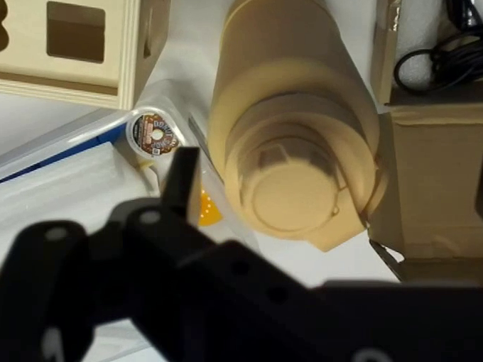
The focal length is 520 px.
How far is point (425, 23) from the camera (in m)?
0.432
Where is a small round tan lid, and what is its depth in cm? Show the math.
Pixel: (288, 183)
Endpoints: (240, 185), (339, 185)
Apparent size = 339 - 240 = 99 px
Real size ≈ 4.0 cm
Distance from the camera = focal length * real size / apparent size = 520 * 4.0 / 99 = 21.0 cm
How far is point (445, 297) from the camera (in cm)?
9.3
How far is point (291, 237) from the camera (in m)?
0.225
